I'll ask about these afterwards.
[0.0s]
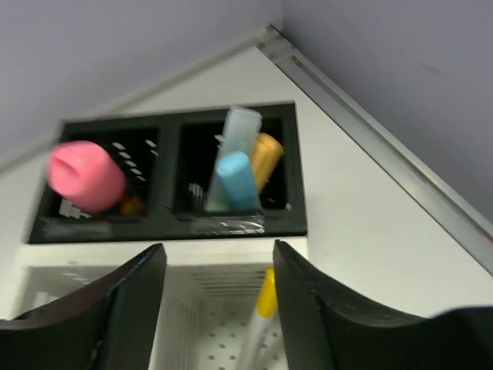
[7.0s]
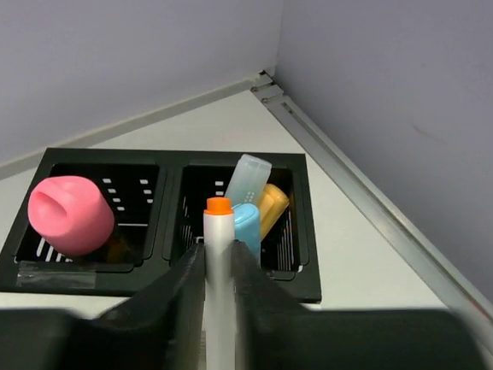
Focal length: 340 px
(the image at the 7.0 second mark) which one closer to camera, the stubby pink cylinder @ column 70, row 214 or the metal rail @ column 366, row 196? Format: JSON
{"result": "stubby pink cylinder"}
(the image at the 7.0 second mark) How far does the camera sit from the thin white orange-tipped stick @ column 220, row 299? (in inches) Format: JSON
{"result_in": 5.5}
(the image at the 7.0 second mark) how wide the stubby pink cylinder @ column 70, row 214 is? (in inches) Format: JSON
{"result_in": 2.0}
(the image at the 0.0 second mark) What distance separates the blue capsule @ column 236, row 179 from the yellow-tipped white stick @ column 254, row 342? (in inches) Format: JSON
{"result_in": 4.1}
